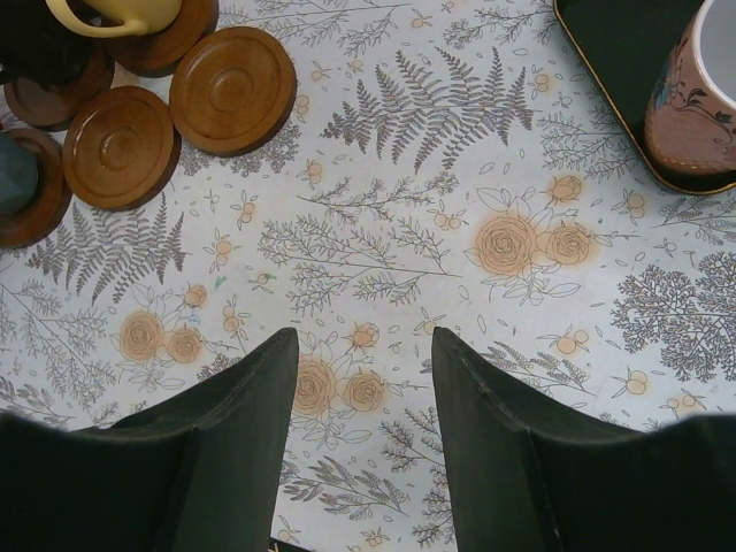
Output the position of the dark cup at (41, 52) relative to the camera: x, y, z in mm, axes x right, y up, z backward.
(-264, 185, -361)
